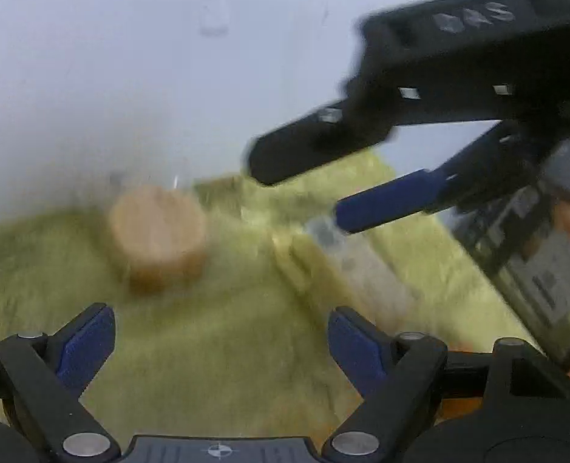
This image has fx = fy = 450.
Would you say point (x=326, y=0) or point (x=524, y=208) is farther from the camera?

Point (x=524, y=208).

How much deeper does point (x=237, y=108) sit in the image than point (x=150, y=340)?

6.1 cm.

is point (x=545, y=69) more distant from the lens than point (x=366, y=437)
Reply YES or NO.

YES.

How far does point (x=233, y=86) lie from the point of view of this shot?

33.1 cm.

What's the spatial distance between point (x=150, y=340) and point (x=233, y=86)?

19.4 cm.

